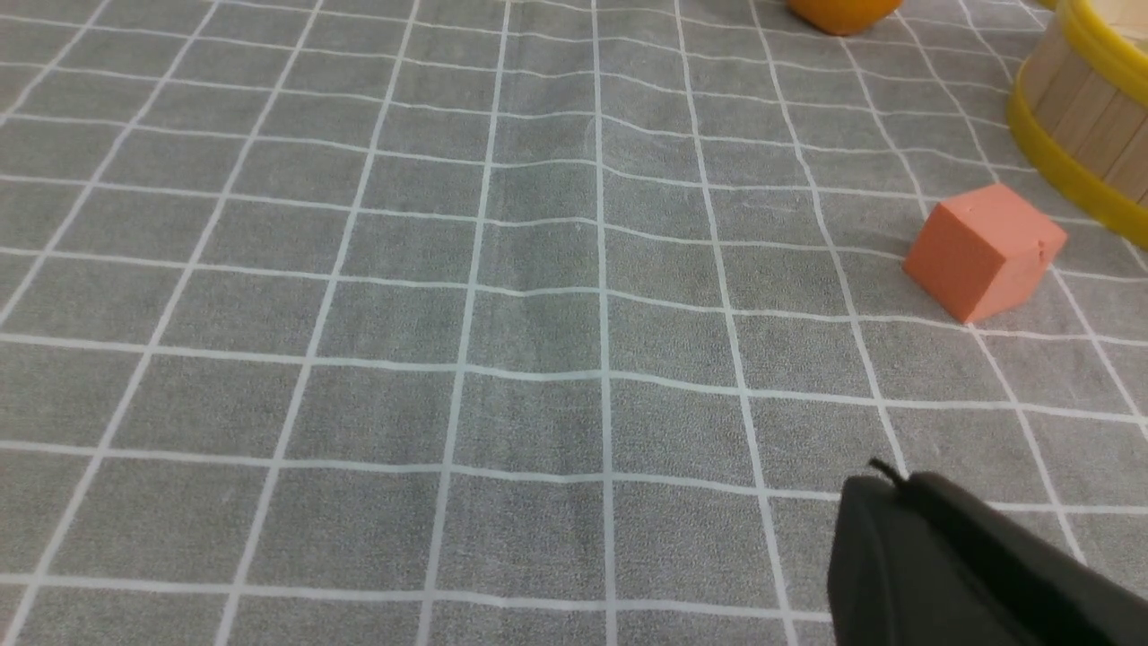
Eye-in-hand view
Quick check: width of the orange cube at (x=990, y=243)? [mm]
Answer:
My estimate is 52 mm.
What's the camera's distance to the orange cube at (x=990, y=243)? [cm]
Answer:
Its depth is about 29.6 cm.
